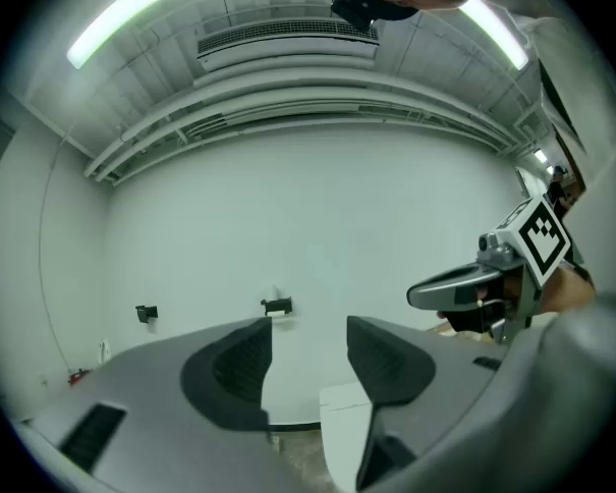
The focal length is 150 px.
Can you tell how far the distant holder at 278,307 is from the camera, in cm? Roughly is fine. 85 centimeters
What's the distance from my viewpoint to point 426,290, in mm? 148 millimeters
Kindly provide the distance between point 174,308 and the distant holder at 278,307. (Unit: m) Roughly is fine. 0.82 meters
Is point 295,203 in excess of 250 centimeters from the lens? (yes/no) no
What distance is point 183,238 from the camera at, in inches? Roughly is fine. 39 inches
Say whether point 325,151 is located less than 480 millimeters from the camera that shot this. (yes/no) no
